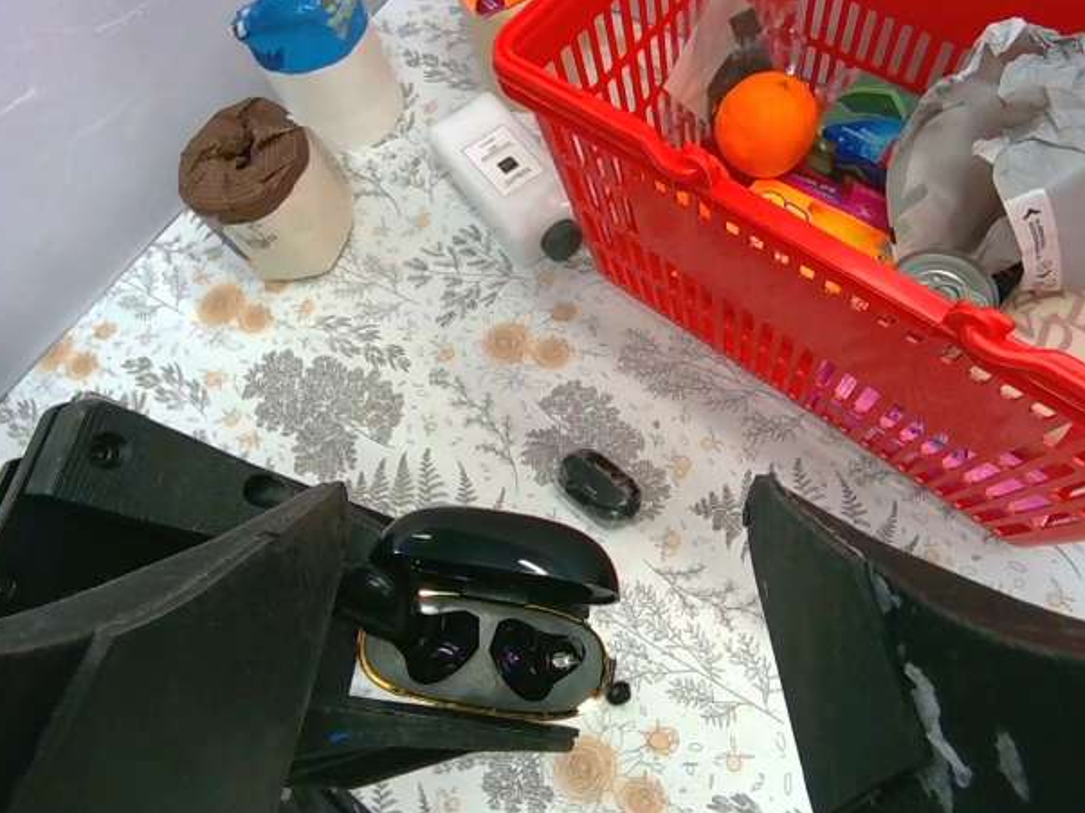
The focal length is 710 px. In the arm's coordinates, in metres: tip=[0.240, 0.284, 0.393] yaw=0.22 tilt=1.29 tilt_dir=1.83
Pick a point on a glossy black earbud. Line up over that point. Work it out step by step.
Glossy black earbud: pixel (536, 660)
Going straight down, the gripper lands at: (549, 503)
Offset right in the image ≈ -0.005 m
Offset up in the image ≈ -0.031 m
Image right, in the arm's axes = (cos(yaw), sin(yaw)) = (cos(0.22), sin(0.22)) = (0.976, 0.218)
Image up, in the arm's axes = (-sin(yaw), cos(yaw)) = (-0.218, 0.976)
Move = offset right × image right + offset up × image up = -0.005 × (0.976, 0.218) + (-0.031) × (-0.218, 0.976) = (0.002, -0.031) m
New position = tip + move = (0.240, 0.284) + (0.002, -0.031) = (0.242, 0.253) m
Length of the move = √(0.002² + (-0.031)²) = 0.031 m
Lined up before moving (within 0.02 m)? 0.031 ≥ 0.02, so no
